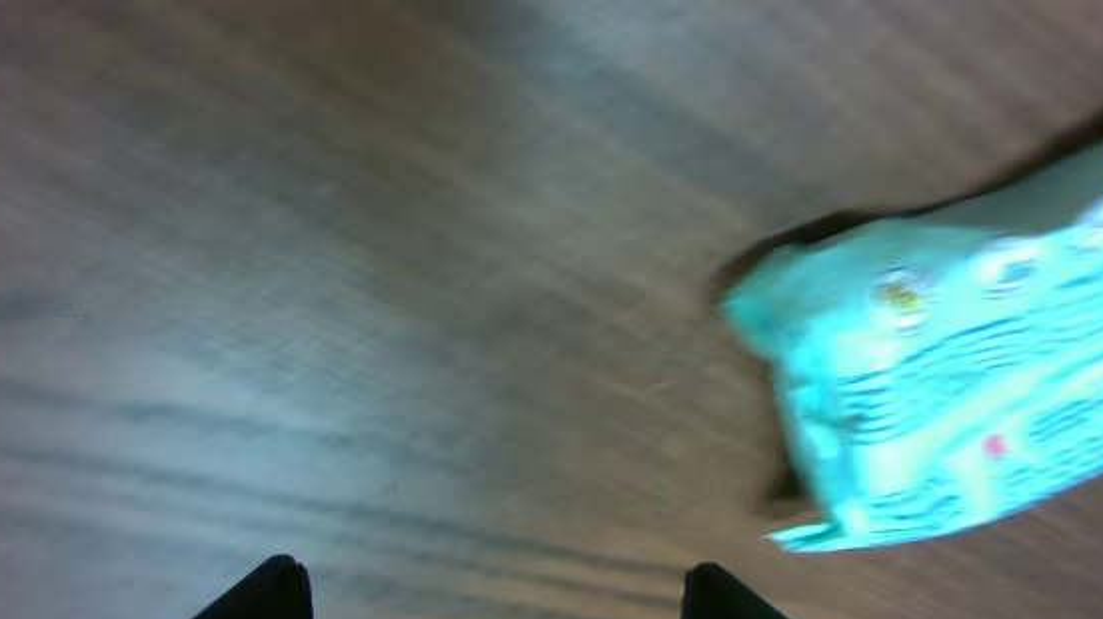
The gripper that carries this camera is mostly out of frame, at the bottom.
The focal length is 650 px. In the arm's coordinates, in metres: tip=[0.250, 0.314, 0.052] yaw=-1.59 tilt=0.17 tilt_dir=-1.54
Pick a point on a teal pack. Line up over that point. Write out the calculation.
Teal pack: at (950, 328)
Where the gripper would land: (469, 408)
Error right in the image ≈ 0.101 m
Error up in the image ≈ 0.021 m
Image right, in the arm's axes = (cos(yaw), sin(yaw)) = (cos(-1.59), sin(-1.59)) = (-0.019, -1.000)
Image up, in the arm's axes = (-sin(yaw), cos(yaw)) = (1.000, -0.019)
Move = error right × image right + error up × image up = 0.101 × (-0.019, -1.000) + 0.021 × (1.000, -0.019) = (0.019, -0.101) m
New position = tip + move = (0.250, 0.314) + (0.019, -0.101) = (0.269, 0.213) m
Distance to move = √(0.019² + (-0.101)²) = 0.103 m
Lined up to begin with (within 0.02 m)? 0.103 ≥ 0.02, so no
